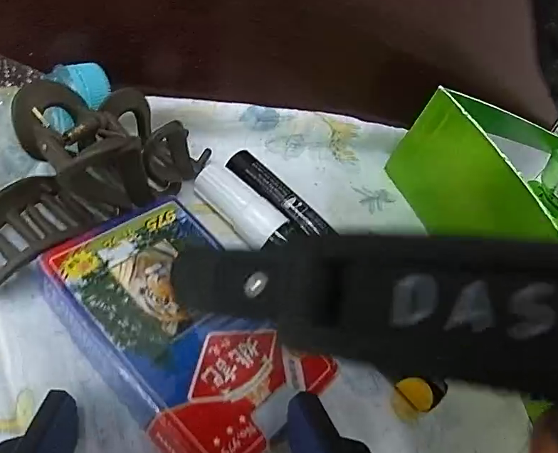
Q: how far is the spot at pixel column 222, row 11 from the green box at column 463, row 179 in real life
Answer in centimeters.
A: Somewhere around 15.1cm.
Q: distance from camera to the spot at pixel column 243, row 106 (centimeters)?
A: The depth is 21.3cm.
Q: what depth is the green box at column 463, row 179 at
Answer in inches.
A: It's 9.0in away.
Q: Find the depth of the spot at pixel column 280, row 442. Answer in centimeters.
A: Somewhere near 12.7cm.
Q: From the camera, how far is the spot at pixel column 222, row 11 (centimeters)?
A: Maybe 17.3cm.
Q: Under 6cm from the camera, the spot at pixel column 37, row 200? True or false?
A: false
